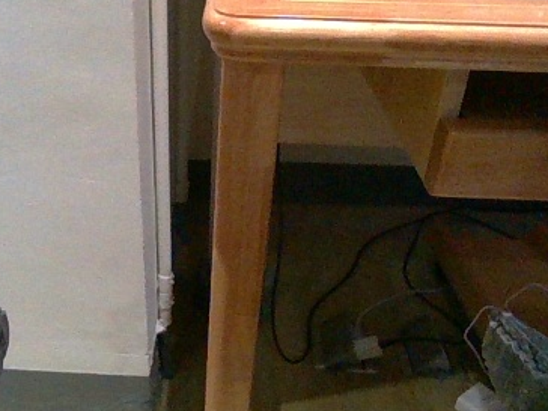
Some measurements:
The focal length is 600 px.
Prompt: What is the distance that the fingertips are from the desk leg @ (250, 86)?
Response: 277 millimeters.

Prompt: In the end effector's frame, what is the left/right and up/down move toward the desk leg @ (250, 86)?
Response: 27 millimeters to the right, then 50 millimeters down.

